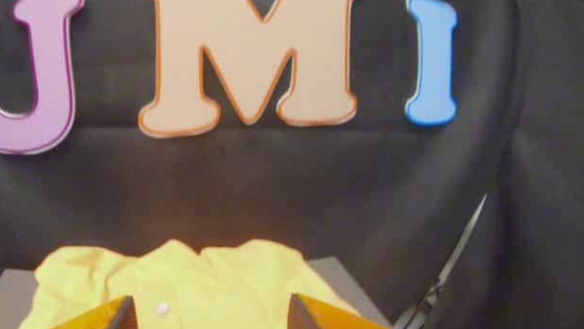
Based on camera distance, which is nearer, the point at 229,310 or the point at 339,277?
the point at 229,310

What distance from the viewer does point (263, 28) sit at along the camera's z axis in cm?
40.2

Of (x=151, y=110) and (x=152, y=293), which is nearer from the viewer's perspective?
(x=152, y=293)

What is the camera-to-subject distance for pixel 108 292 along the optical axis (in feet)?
0.698

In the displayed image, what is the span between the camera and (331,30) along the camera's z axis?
0.437 metres

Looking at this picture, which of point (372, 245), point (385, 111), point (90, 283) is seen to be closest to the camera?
point (90, 283)

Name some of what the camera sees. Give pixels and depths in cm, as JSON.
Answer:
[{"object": "thin pale rod", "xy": [453, 257], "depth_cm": 83.4}, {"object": "folded yellow polo shirt", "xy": [211, 314], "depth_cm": 20.6}]

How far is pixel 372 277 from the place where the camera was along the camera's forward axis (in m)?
0.710

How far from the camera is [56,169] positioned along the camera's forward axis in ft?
1.308

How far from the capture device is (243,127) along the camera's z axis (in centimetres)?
46.1

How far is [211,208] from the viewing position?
0.501 meters

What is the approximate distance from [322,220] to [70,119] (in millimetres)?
482

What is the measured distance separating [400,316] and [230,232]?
2.433 ft

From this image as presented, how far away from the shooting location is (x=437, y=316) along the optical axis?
3.077ft

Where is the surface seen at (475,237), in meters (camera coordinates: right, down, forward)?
(0.591, 0.245, 0.830)

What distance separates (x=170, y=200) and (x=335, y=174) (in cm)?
28.8

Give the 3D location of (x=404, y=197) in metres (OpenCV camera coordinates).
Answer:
(0.241, 0.077, 0.631)

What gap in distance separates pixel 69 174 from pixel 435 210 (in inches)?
30.05
